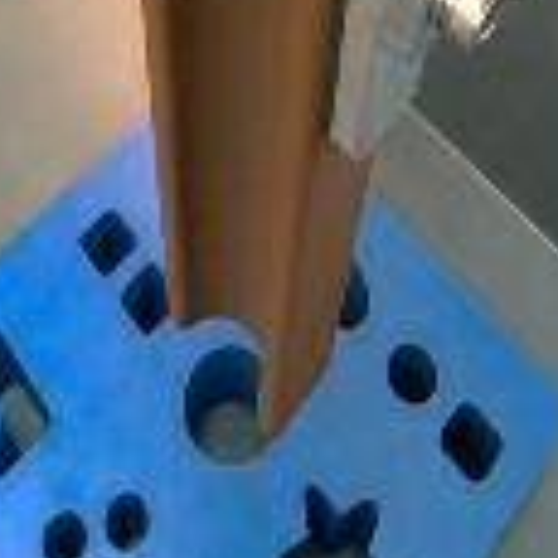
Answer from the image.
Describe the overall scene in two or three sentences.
A tall brown piece with a curved, hollowed side stands over a flat blue surface with holes of various shapes cut into it. A pale grey part with a shiny metal piece is at the upper right, next to the brown piece. The surroundings are plain beige and grey.
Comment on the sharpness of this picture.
Soft and slightly blurry, low resolution
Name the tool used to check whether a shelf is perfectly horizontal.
A spirit level
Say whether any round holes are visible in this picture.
Yes, there are round holes.
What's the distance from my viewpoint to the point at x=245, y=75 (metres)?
about 0.157 m
